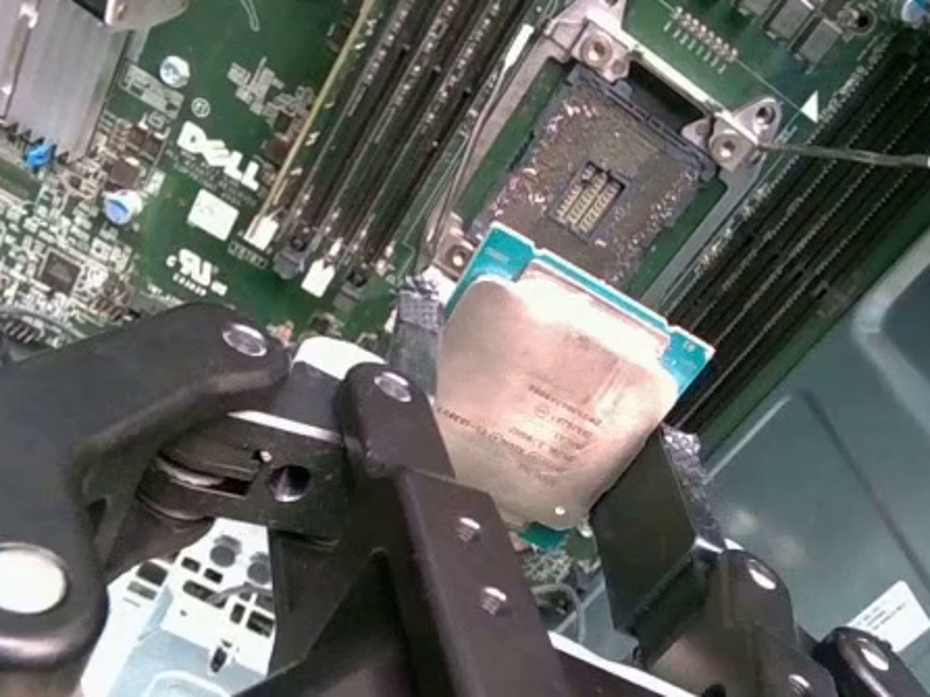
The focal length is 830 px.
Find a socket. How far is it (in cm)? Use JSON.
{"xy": [608, 165], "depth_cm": 24.2}
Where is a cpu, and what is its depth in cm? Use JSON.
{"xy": [566, 375], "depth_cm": 14.0}
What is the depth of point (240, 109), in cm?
24.1
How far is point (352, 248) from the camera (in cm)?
25.7
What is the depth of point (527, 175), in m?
0.244
